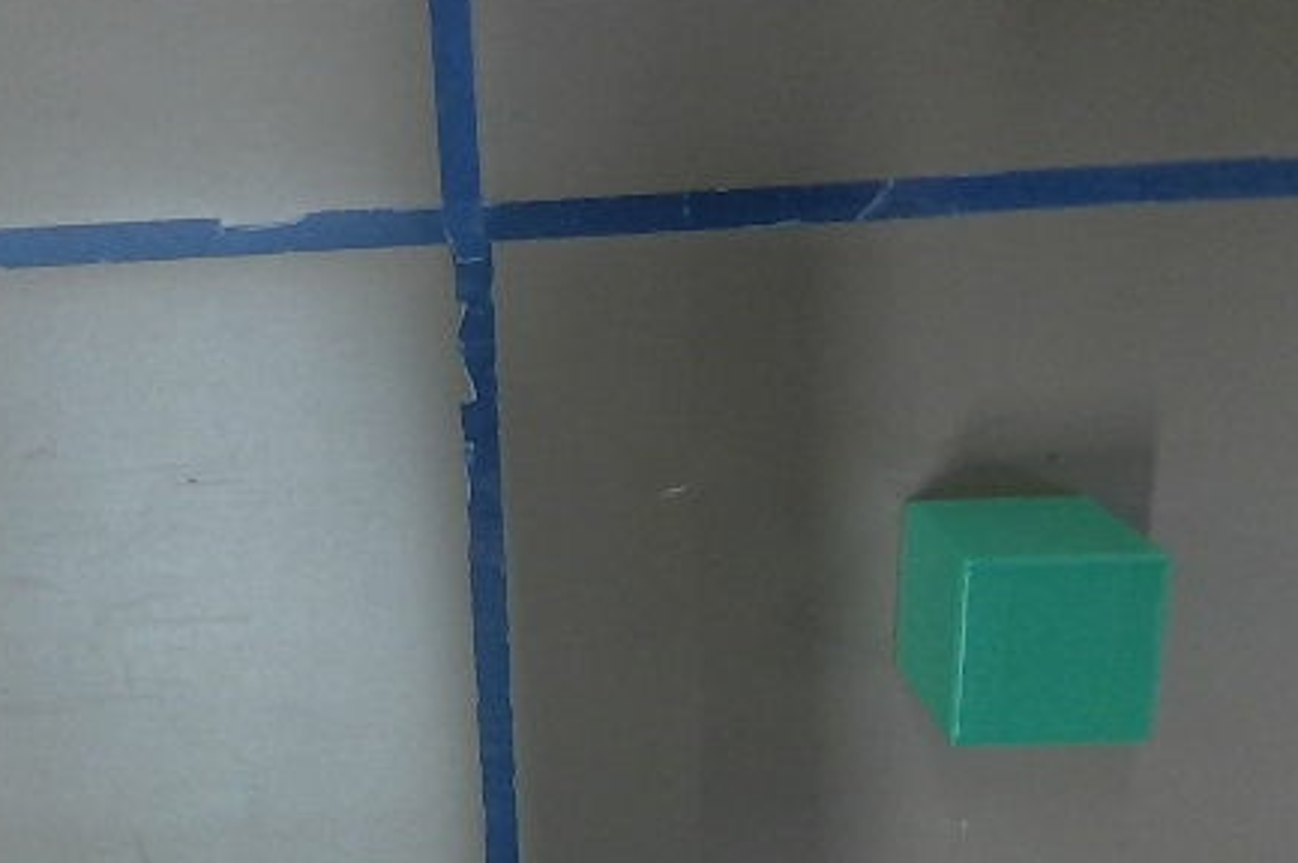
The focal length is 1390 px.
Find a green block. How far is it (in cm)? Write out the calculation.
Location: (1029, 594)
Endpoints: (900, 621), (1164, 621)
Size in pixels = 1164 - 900 = 264 px
Actual size ~ 6.3 cm
Distance = focal length * actual size / size in pixels = 1390 * 6.3 / 264 = 33.2 cm
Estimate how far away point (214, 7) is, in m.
0.340
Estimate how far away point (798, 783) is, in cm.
40.0
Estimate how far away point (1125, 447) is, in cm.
36.9
